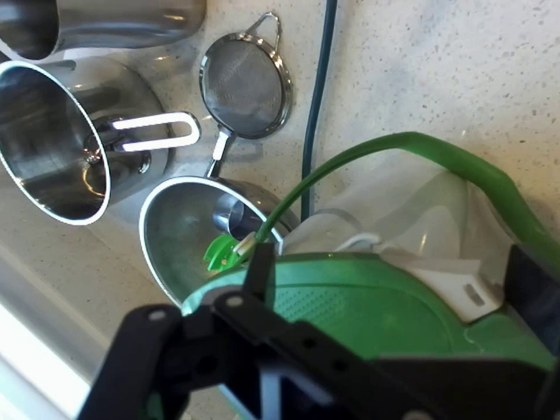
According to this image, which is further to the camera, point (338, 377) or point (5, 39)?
point (5, 39)

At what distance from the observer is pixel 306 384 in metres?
0.082

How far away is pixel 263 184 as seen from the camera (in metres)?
0.473

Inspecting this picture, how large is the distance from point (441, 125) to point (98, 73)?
14.01 inches

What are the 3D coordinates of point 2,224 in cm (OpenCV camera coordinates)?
(-37.6, 2.0, 60.7)

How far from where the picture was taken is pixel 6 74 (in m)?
0.445

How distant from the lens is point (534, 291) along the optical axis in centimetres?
13.3

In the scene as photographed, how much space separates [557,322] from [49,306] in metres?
0.587

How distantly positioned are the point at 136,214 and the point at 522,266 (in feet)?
1.747

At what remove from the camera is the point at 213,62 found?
40.6cm

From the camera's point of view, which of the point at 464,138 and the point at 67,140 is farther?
the point at 67,140

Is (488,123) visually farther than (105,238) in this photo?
No

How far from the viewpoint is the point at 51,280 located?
58.7 centimetres

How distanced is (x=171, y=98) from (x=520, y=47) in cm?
34.6

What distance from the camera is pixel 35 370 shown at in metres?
0.562

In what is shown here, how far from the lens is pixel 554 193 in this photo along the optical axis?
336 mm

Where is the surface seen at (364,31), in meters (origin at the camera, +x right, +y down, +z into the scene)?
(0.071, -0.149, 0.354)

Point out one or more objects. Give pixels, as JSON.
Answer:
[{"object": "green lid", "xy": [363, 310]}]
